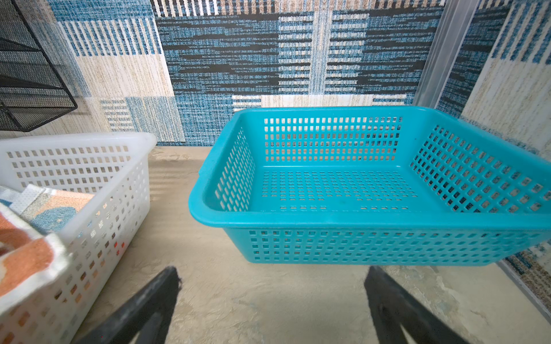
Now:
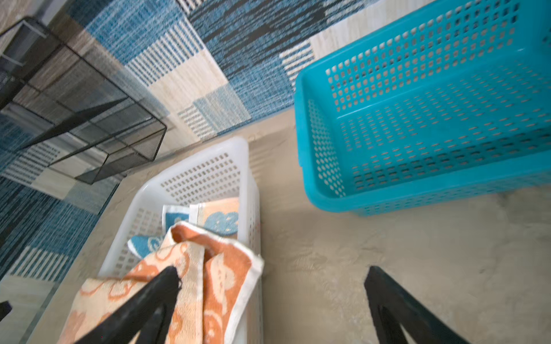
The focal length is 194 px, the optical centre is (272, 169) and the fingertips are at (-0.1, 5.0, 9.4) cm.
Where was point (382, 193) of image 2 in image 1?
[266, 215]
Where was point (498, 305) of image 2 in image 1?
out of view
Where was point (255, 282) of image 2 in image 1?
[30, 293]
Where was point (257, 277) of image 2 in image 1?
[39, 286]
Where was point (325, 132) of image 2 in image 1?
[245, 168]
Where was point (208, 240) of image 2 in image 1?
[20, 236]
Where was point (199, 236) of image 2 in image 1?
[13, 230]
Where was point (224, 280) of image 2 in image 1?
out of view
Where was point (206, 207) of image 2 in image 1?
[55, 197]
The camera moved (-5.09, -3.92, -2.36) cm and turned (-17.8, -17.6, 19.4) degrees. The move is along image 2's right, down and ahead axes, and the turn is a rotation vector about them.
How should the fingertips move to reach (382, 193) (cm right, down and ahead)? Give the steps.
In image 1: (266, 215)
Lens distortion: small
With the camera's turn undone = (266, 215) rotated by (17.8, 17.6, -19.4) degrees = (332, 144)
Parallax in x = 332 − 382 = -50 px
Pixels from centre = 332 − 272 = 60 px
Depth = (focal length × move right − pixels from centre × move ahead) / parallax = (194 × (-5.09) − 60 × (-2.36)) / (-50) = (-987.46 − (-141.6)) / (-50) = -845.86 / (-50) = 16.9 cm
Right of the camera ≈ 9.5 cm
Down from the camera ≈ 1.9 cm
Offset = (right, down, depth) − fingertips = (9.5, 1.9, 16.9) − (-0.1, 5.0, 9.4) = (9.6, -3.1, 7.5) cm
Would closing now pinch that exact spot? no
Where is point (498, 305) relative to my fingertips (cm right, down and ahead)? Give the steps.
In image 1: out of view, so can't triangulate
Depth by eye ≈ 17.2 cm
Right of the camera ≈ 20.1 cm
Down from the camera ≈ 11.3 cm
Offset = (right, down, depth) − fingertips = (20.1, 11.3, 17.2) − (-0.1, 5.0, 9.4) = (20.2, 6.3, 7.8) cm
Would closing now pinch that exact spot? no
